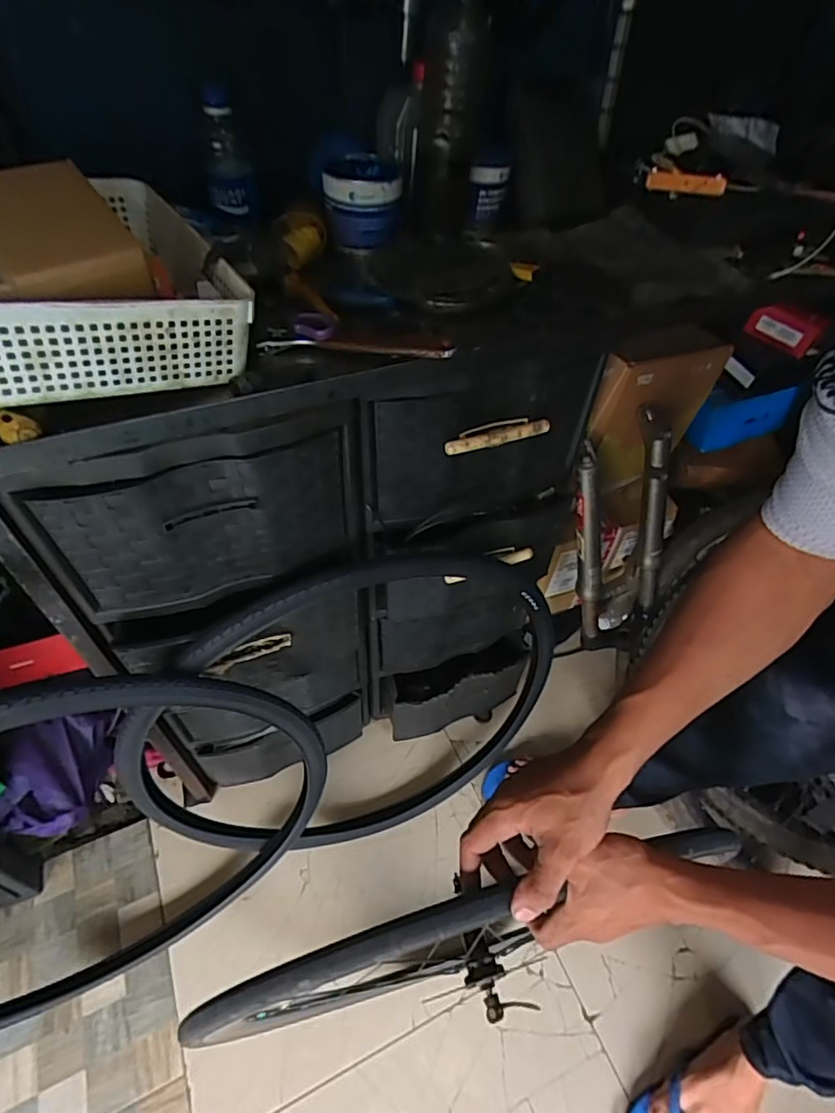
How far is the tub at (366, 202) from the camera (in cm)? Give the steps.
Endpoints: (363, 153), (363, 252)
True span ≈ 13.6 cm
Span in pixels = 252 - 153 = 99 px
Focal length ≈ 550 px
Distance = focal length × true span / span in pixels = 550 × 13.6 / 99 = 75.6 cm
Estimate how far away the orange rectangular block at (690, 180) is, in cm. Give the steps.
Endpoints: (645, 179), (727, 185)
True span ≈ 12.2 cm
Span in pixels = √((727 - 645)² + (185 - 179)²) = 82 px
Distance = focal length × true span / span in pixels = 550 × 12.2 / 82 = 81.8 cm
